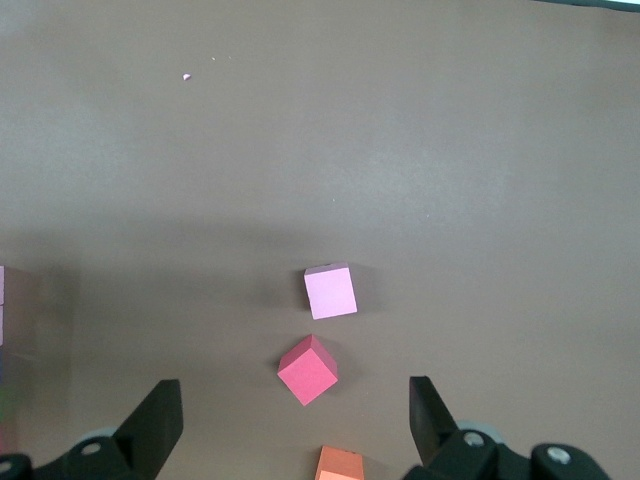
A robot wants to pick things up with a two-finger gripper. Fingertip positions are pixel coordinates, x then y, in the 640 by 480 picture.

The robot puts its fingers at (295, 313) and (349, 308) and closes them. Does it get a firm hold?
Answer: No

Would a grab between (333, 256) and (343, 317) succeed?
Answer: Yes

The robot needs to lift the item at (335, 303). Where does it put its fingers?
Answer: [[303, 294], [359, 282]]

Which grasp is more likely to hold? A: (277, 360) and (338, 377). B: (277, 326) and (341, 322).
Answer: A

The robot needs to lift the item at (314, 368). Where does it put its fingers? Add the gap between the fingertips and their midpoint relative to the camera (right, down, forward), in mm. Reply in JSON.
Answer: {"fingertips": [[276, 366], [340, 368]], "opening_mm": 90, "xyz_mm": [-20, 178, 547]}

